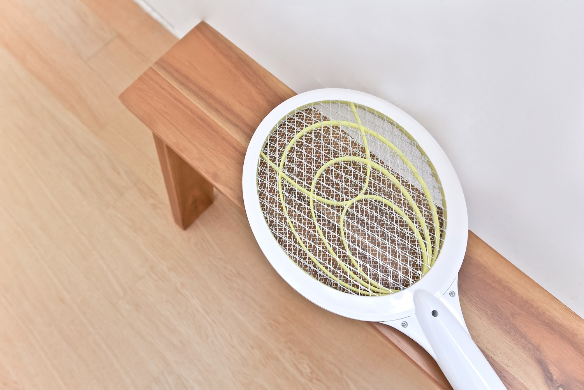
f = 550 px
(1) I'm checking: point [489, 85] further than 0.3 m from the camera?
Solution: yes
(2) How far off is the racket head @ [330, 293] from whoever took this picture? Use metres. Use a full sentence.
Solution: The racket head @ [330, 293] has a depth from the camera of 0.493 m.
(3) I'm wondering how far the white mesh net @ [352, 197] is from the racket head @ [330, 293]. Use metres. Use a full sentence.
Solution: The segment joining the racket head @ [330, 293] and the white mesh net @ [352, 197] has a length of 0.103 m.
(4) Work out how far point [554, 163] is from point [411, 261]. Use metres. Use a full sentence.
Solution: distance from point [554, 163] to point [411, 261] is roughly 0.154 m
(5) From the camera, how far is the white mesh net @ [352, 197]? Use metres. Use a full sentence.
Solution: By my estimate, the white mesh net @ [352, 197] is 0.543 m from the camera.
(6) Can you tell how far point [554, 163] is from the camera? Use metres. Use a full sentence.
Solution: The distance between the camera and point [554, 163] comes out to 0.482 m.
